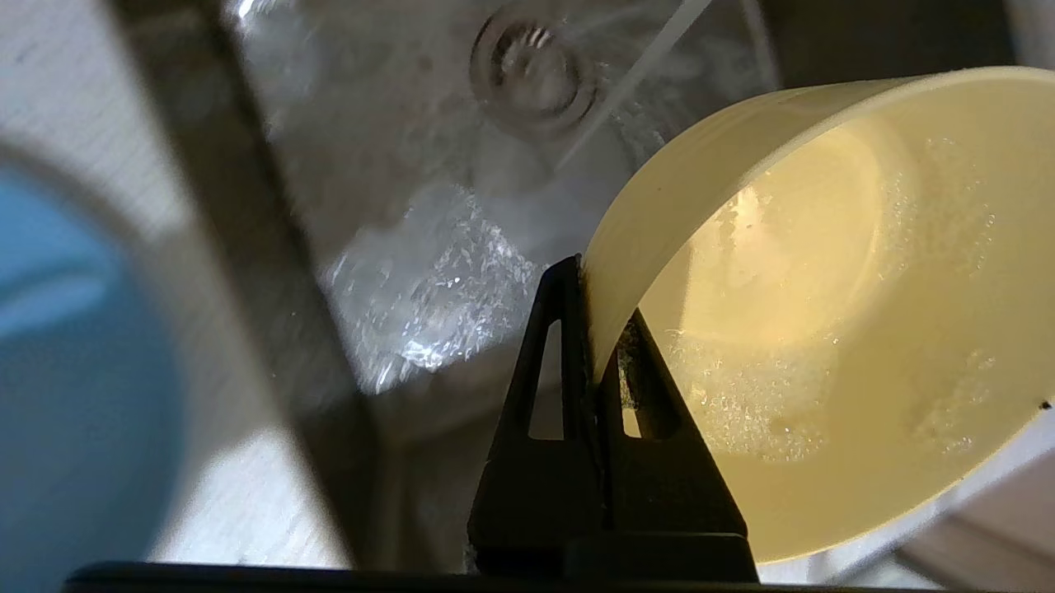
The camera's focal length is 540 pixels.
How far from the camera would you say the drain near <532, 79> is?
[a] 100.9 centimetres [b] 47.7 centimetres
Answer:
b
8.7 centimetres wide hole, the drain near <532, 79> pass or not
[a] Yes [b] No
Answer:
b
